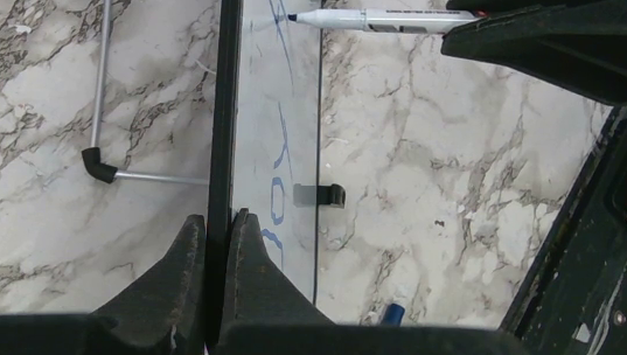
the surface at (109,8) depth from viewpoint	0.312 m
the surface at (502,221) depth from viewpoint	0.449 m
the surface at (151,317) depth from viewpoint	0.074 m
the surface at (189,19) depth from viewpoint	0.340 m
